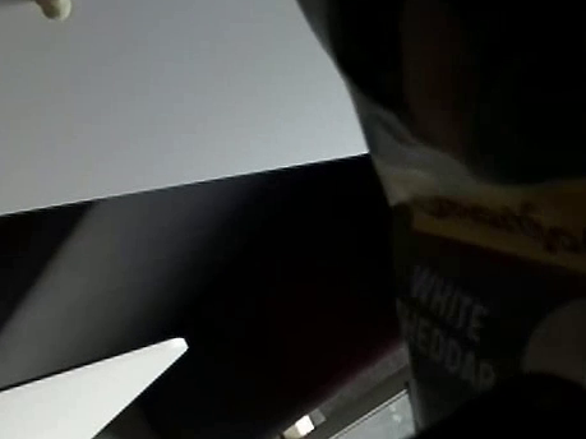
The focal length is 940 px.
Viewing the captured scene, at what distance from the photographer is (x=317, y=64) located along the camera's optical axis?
2.380 feet

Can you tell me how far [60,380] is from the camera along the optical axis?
4.149 feet

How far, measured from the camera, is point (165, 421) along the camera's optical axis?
7.766 feet

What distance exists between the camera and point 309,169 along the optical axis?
1750mm

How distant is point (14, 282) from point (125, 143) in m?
1.073

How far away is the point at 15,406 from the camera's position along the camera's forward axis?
1285mm

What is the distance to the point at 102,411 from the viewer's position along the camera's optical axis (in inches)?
58.82

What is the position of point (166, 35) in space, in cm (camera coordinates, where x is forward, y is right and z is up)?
(60.3, -7.3, 11.2)

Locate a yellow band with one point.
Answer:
[555,226]

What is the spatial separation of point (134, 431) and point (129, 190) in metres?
1.663

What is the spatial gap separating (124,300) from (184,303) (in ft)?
0.634

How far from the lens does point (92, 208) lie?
1.510 metres

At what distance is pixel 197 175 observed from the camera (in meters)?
0.836

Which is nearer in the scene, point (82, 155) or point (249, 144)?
point (82, 155)

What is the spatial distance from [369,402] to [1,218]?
2.949ft

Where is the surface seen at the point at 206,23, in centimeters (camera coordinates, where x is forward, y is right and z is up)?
(60.9, -5.1, 12.1)
